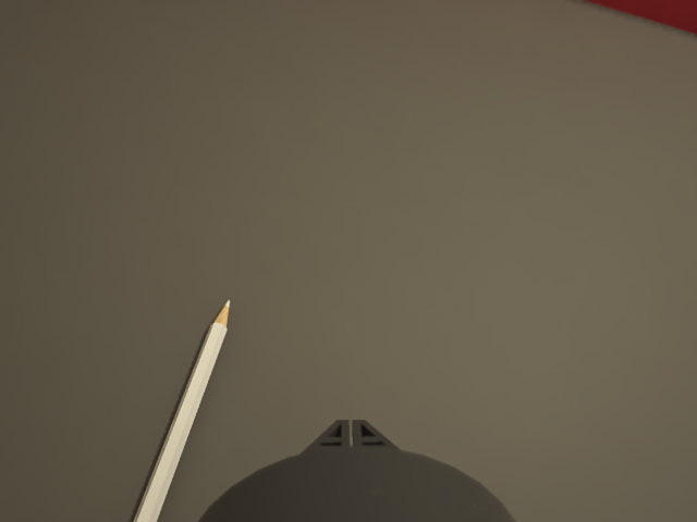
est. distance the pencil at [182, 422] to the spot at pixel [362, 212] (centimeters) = 14.3
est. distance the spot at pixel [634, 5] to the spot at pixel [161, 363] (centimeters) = 53.5
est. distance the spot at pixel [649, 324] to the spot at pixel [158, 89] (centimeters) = 31.0
